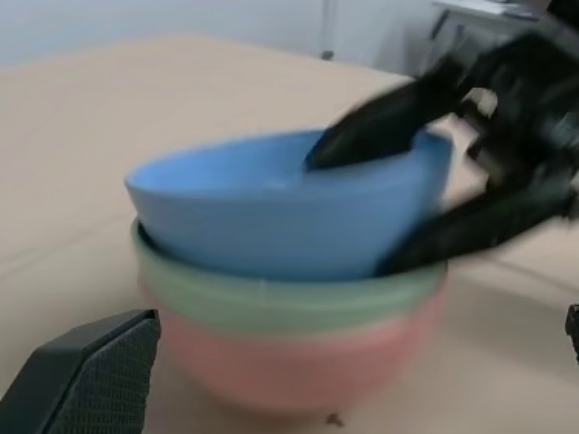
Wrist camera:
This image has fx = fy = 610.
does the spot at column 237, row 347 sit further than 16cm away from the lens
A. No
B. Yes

B.

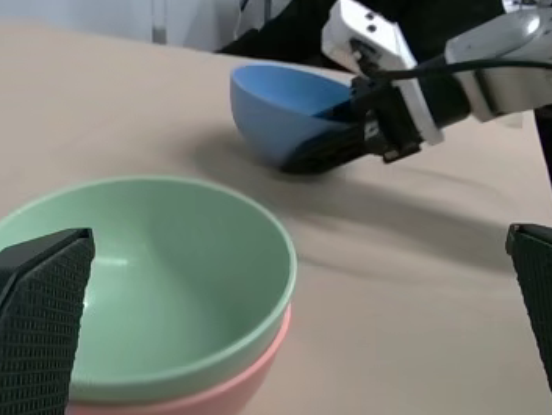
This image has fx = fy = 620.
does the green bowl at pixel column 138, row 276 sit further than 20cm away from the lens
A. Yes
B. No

A.

